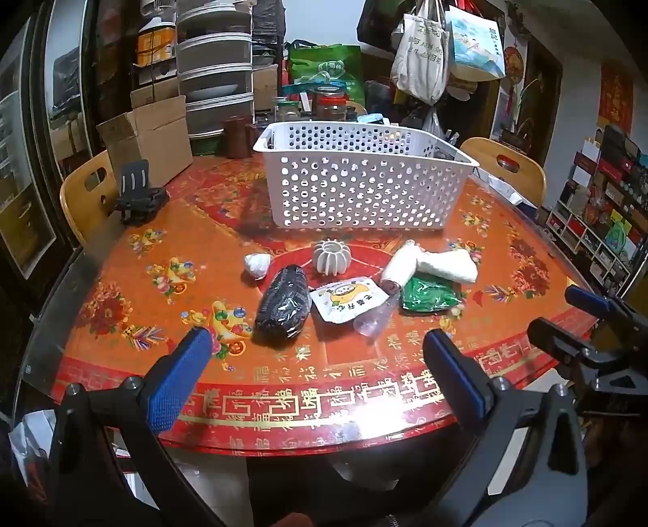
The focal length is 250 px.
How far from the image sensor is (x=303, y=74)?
0.990 meters

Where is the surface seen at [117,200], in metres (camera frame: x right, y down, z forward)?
(-0.360, -0.102, 0.335)

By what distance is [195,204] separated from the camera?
0.419 metres

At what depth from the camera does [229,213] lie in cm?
39.0

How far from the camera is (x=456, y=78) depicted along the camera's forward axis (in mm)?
727

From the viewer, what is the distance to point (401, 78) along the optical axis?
2.611 feet

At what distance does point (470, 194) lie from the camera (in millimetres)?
493

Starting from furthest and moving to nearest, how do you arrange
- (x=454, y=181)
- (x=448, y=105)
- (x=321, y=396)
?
(x=448, y=105) > (x=454, y=181) > (x=321, y=396)

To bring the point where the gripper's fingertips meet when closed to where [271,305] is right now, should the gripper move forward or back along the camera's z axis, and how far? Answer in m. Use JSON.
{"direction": "forward", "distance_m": 0.076}

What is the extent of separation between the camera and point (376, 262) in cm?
30.9

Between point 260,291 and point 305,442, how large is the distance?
0.540 feet

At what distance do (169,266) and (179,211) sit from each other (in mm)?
153

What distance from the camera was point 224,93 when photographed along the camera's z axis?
0.583m

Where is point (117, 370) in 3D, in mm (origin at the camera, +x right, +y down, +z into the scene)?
(-203, 116, 172)

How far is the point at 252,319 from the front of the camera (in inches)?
9.41

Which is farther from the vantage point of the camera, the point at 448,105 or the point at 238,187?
the point at 448,105

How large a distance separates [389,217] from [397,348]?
18.3 centimetres

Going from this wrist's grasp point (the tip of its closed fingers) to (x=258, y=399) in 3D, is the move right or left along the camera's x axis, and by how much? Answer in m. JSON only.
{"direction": "left", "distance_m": 0.048}

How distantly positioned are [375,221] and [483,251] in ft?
0.610

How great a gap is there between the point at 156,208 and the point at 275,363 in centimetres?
37.6

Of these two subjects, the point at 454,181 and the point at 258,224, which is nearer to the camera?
the point at 454,181

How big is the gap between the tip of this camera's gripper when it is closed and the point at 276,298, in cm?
8.6

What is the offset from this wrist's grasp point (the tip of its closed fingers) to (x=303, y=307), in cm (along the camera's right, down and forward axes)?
(-1.2, 0.9, 8.4)

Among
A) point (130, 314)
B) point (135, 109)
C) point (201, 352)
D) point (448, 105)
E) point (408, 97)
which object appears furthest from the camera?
point (408, 97)

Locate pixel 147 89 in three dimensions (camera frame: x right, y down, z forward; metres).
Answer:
(-0.781, -0.766, 0.748)

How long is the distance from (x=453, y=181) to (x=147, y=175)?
19.59 inches

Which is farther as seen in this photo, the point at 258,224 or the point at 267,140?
the point at 258,224
